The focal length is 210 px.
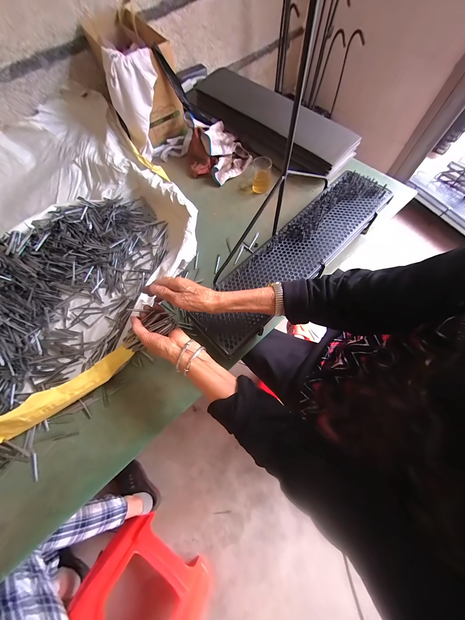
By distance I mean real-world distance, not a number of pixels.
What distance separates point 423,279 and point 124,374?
22.84 inches

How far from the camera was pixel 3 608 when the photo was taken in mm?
437

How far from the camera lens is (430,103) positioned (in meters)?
1.081

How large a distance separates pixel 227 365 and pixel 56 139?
98.4 centimetres

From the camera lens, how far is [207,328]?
454 millimetres

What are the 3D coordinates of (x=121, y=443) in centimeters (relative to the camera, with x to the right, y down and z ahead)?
(-23.5, 28.1, 44.3)

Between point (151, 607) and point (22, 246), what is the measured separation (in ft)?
4.376

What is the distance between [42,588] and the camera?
1.595ft

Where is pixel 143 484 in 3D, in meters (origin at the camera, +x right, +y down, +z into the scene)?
(-0.371, 0.733, 0.880)

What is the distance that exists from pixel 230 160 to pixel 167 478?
1.299 metres

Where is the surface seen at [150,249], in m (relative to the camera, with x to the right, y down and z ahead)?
(-0.247, -0.182, 0.630)

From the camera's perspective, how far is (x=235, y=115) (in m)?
0.757

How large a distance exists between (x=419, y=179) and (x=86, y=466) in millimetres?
2014

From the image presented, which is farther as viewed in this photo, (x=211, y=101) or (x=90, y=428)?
(x=211, y=101)

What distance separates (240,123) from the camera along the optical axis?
0.762 meters

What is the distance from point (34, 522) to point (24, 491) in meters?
0.062

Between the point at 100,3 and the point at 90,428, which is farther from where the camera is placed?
the point at 100,3

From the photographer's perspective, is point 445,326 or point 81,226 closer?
point 445,326

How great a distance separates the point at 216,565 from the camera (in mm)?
824

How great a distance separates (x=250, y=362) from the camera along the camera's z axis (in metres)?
0.559

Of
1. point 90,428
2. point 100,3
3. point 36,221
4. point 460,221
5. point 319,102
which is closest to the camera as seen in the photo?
point 90,428

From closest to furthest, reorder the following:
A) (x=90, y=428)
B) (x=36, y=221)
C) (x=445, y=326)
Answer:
(x=445, y=326), (x=90, y=428), (x=36, y=221)

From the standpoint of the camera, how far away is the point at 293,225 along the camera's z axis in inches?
20.29
